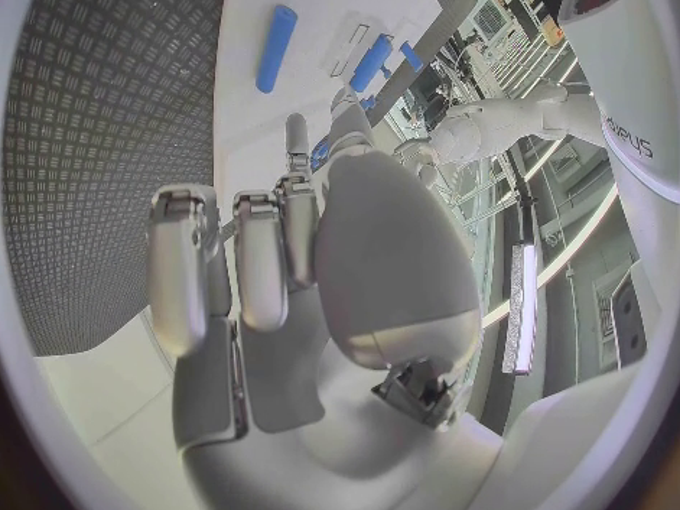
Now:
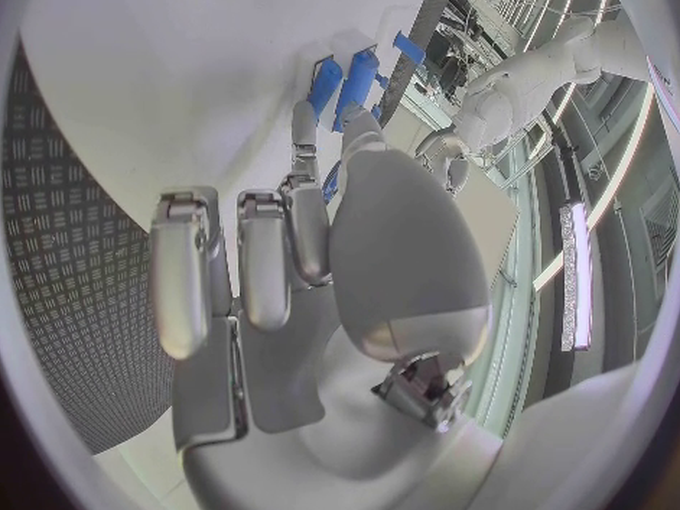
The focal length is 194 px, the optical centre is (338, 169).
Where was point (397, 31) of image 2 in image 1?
[405, 40]
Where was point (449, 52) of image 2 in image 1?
[438, 89]
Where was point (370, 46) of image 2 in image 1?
[389, 35]
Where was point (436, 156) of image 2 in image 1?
[411, 158]
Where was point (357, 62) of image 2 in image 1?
[380, 40]
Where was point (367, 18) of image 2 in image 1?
[390, 17]
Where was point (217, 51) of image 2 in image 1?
out of view
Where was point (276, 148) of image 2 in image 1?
[309, 74]
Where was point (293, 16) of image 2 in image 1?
out of view
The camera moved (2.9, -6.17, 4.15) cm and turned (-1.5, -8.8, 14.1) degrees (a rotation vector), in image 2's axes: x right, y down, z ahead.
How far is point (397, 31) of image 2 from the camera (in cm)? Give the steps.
In image 1: (405, 40)
Lens distortion: too large to triangulate
Depth ~ 22.8 cm
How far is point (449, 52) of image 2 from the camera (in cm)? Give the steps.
In image 1: (438, 89)
Lens distortion: too large to triangulate
Depth ~ 143.1 cm
